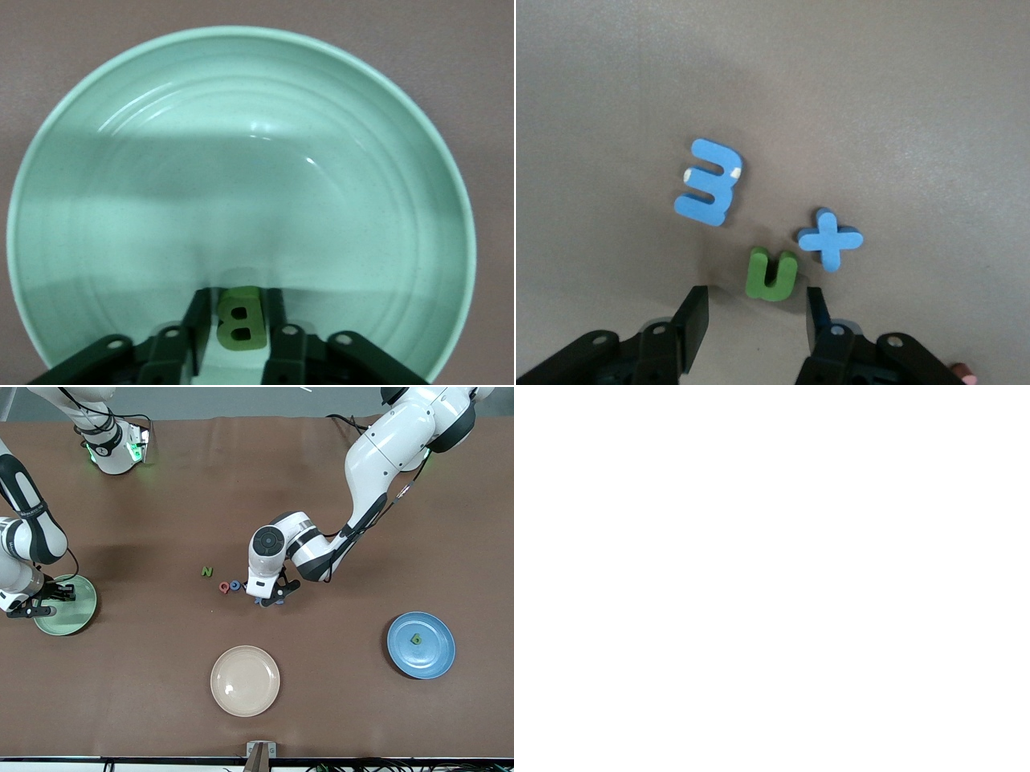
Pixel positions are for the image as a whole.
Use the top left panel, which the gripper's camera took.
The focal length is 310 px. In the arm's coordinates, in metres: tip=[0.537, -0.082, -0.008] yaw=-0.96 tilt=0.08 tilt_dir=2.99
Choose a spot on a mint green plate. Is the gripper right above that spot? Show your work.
Mint green plate: pixel (241, 160)
Going straight down, the gripper lands at: (238, 306)
Gap right in the image ≈ 0.004 m
Gap up in the image ≈ 0.078 m
Image right, in the arm's axes = (cos(yaw), sin(yaw)) = (cos(-0.96), sin(-0.96)) = (0.574, -0.819)
Image up, in the arm's axes = (-sin(yaw), cos(yaw)) = (0.819, 0.574)
Move = gap right × image right + gap up × image up = 0.004 × (0.574, -0.819) + 0.078 × (0.819, 0.574) = (0.066, 0.041) m
Target = tip + move = (0.537, -0.082) + (0.066, 0.041) = (0.603, -0.041) m
Length of the move = √(0.066² + 0.041²) = 0.078 m
Lined up (within 0.02 m)? 0.078 ≥ 0.02, so no
